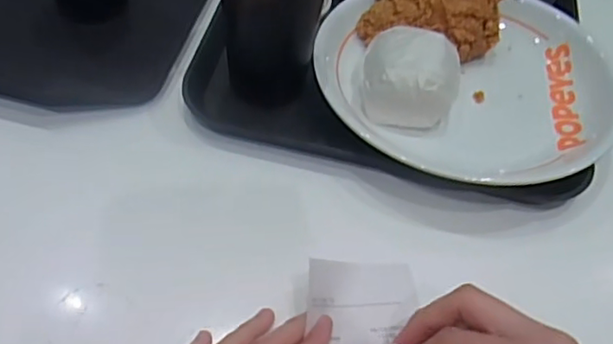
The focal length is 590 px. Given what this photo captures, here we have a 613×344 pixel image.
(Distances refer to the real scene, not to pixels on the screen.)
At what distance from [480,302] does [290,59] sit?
20.5 cm

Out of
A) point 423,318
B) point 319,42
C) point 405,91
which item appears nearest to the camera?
point 423,318

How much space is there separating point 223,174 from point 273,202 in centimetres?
4.2

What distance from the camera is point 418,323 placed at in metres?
0.328

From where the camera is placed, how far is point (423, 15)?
452 mm

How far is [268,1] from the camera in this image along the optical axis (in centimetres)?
36.7

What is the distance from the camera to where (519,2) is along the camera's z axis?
489mm

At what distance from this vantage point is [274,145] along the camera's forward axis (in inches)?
16.83

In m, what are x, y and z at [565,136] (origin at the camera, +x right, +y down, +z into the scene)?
(0.182, -0.025, 0.428)

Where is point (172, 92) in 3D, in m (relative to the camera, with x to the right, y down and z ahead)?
(-0.104, -0.062, 0.448)

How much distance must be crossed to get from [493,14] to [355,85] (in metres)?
0.120

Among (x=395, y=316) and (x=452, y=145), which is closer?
(x=395, y=316)

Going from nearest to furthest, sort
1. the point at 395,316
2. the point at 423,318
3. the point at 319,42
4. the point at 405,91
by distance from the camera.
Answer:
the point at 423,318 → the point at 395,316 → the point at 405,91 → the point at 319,42

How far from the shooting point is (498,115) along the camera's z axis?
446 millimetres

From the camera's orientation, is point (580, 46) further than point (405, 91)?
Yes

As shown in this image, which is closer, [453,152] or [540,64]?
[453,152]

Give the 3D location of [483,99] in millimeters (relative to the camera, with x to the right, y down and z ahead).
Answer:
(132, -54, 449)

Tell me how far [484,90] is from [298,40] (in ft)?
0.505

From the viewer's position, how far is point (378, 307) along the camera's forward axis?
0.364 metres

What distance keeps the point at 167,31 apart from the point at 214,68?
61mm

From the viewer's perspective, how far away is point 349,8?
486 millimetres

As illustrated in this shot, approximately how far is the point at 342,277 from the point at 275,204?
0.240 ft

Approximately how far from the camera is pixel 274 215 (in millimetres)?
402
